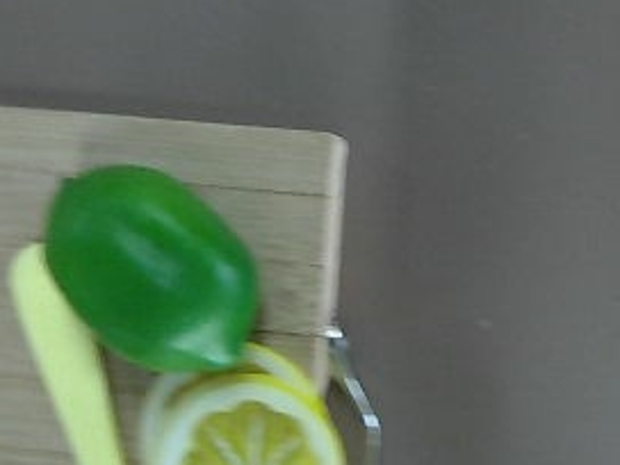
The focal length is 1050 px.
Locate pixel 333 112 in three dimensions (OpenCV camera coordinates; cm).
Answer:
(0.8, -4.0, 35.0)

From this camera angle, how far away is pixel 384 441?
349 mm

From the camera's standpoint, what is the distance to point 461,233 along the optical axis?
0.342m

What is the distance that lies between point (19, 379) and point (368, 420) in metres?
0.115

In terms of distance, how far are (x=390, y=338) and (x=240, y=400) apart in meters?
0.053

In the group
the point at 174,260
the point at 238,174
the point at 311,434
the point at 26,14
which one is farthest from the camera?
the point at 26,14

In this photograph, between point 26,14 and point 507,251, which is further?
point 26,14

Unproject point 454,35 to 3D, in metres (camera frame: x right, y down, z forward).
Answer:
(0.047, -0.065, 0.341)

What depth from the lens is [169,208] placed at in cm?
30.9

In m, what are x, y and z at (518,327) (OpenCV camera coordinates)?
(0.067, 0.031, 0.339)

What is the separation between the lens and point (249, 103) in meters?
0.356

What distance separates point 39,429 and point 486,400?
0.146 meters

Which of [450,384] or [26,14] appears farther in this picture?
[26,14]

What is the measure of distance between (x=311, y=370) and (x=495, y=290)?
64mm

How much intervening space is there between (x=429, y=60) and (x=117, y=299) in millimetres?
124

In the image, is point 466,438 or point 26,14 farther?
point 26,14

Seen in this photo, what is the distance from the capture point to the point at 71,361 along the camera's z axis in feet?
1.151

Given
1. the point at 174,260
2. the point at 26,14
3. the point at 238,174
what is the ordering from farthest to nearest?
the point at 26,14
the point at 238,174
the point at 174,260

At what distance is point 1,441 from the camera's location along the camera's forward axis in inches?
14.54

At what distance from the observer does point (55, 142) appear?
363mm

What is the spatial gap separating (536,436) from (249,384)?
0.306ft

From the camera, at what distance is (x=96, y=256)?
12.00 inches

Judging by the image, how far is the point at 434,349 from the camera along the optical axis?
13.57 inches
